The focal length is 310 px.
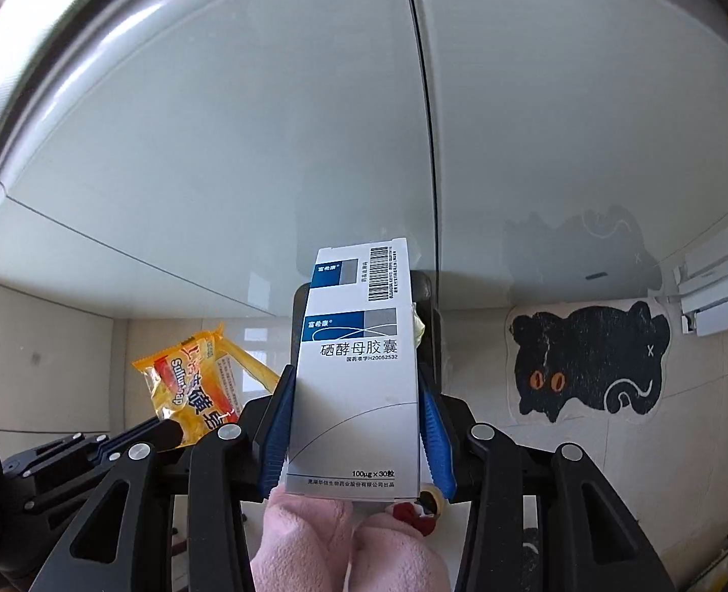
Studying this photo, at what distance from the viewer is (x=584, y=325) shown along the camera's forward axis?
644mm

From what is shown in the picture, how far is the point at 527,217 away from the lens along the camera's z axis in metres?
0.255

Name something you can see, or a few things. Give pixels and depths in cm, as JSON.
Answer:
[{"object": "black cat-shaped mat", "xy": [591, 365], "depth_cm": 61.8}]

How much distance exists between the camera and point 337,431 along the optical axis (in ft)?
0.314

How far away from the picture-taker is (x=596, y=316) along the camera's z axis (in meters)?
0.640

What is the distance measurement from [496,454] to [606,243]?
37.0 cm

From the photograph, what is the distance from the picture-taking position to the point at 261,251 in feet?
1.104

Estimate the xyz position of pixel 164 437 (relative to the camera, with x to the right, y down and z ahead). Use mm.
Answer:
(-111, 79, 135)

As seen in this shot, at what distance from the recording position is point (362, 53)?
0.106 meters

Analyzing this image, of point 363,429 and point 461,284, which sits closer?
point 363,429

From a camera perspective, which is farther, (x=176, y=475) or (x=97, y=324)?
(x=97, y=324)

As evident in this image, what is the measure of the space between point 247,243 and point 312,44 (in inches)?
9.66

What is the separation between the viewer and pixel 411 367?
0.347ft

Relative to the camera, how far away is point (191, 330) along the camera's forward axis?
90.6cm

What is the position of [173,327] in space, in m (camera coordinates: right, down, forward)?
(-0.655, 0.108, 0.929)

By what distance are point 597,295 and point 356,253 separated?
2.292 ft

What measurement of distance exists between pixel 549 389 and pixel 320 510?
582 millimetres

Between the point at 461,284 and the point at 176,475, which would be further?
the point at 461,284
